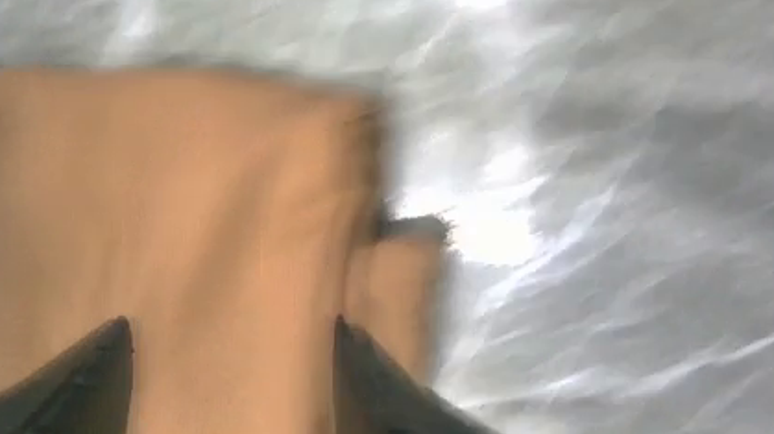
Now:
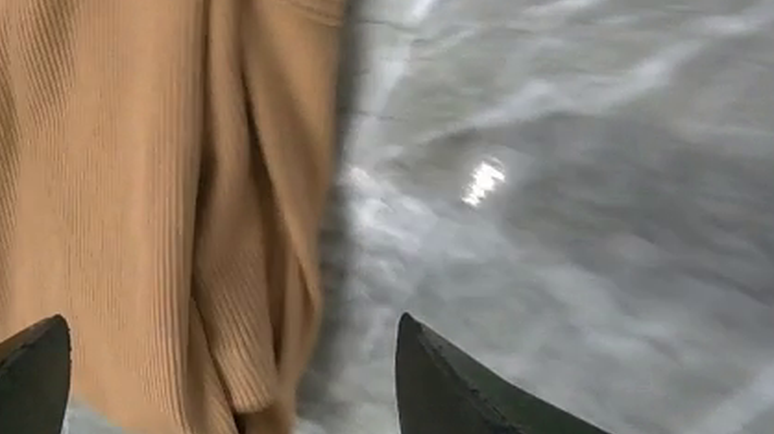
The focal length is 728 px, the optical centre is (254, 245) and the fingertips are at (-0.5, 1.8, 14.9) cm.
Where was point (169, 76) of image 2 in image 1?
[292, 368]
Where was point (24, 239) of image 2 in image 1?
out of view
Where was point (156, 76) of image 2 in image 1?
[281, 366]
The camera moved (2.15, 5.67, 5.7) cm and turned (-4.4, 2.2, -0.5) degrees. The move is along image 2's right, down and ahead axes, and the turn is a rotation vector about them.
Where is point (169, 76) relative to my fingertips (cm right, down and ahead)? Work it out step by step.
In image 1: (292, 368)
Lens distortion: small
With the camera's turn undone = (292, 368) rotated by (4.4, -2.2, 0.5) degrees = (263, 311)
Parallax in y = 311 - 76 = 235 px
Pixels from centre = 311 - 245 = 66 px
Depth = (focal length * move down - pixels from centre * move ahead) / parallax = (728 * 5.67 - 66 * 5.7) / 235 = (4127.76 - 376.2) / 235 = 3751.56 / 235 = 16.0 cm
Right of the camera = (x - centre x) * depth / focal length = (169 - 254) * 16.0 / 728 = -1.9 cm
Down from the camera = (y - centre y) * depth / focal length = (76 - 245) * 16.0 / 728 = -3.7 cm
Offset = (right, down, depth) - fingertips = (-1.9, -3.7, 16.0) - (-0.5, 1.8, 14.9) = (-1.4, -5.5, 1.1) cm
Between the fingers? no
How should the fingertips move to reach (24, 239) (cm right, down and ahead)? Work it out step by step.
In image 1: out of view, so can't triangulate
Depth ~ 21.5 cm
Right of the camera = (x - centre x) * depth / focal length = (24 - 254) * 21.5 / 728 = -6.8 cm
Down from the camera = (y - centre y) * depth / focal length = (239 - 245) * 21.5 / 728 = -0.2 cm
Offset = (right, down, depth) - fingertips = (-6.8, -0.2, 21.5) - (-0.5, 1.8, 14.9) = (-6.3, -2.0, 6.6) cm
Between the fingers? no
